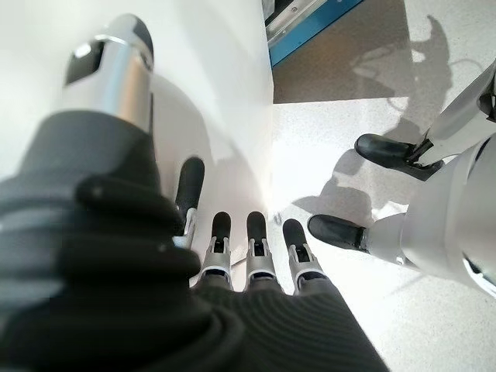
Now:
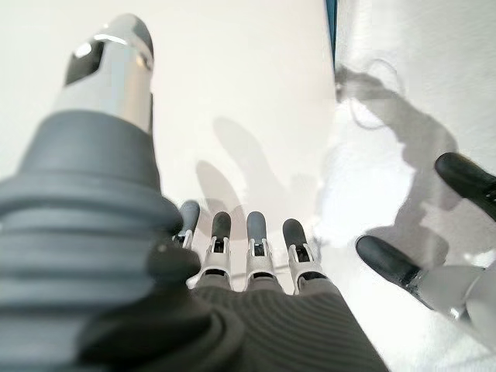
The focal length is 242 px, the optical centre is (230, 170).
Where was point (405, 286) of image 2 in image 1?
[359, 248]
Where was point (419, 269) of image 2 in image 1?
[363, 229]
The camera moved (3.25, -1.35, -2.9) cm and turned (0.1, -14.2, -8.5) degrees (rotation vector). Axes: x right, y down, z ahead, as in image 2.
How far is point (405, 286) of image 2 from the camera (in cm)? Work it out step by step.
Match in image 1: (359, 248)
Lens distortion: too large to triangulate
Depth by eye ≈ 50.6 cm
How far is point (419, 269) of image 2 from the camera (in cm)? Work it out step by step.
Match in image 1: (363, 229)
Lens distortion: too large to triangulate
Depth by eye ≈ 51.8 cm
